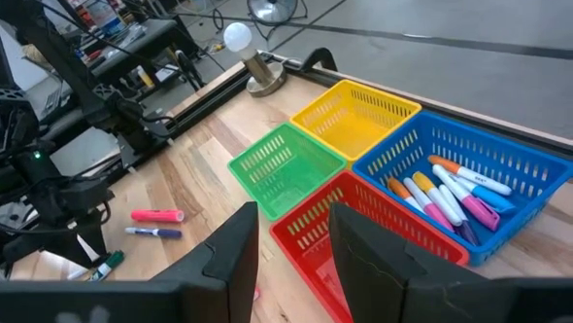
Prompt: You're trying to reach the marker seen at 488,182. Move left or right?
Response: right

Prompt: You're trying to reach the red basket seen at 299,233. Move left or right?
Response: right

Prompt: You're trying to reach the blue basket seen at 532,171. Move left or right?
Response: right

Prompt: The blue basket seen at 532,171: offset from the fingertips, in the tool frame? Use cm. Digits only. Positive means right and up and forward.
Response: (23.3, -5.5, 16.6)

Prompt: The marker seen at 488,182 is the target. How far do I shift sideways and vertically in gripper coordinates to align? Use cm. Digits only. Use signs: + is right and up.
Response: (21.7, -7.9)

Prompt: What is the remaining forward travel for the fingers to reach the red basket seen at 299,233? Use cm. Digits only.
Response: 20.9

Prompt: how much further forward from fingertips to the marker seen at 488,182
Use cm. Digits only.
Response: 19.3

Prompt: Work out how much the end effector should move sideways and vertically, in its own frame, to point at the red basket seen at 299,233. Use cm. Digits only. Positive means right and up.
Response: (3.0, -14.8)

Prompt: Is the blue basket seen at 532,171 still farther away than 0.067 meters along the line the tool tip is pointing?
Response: yep

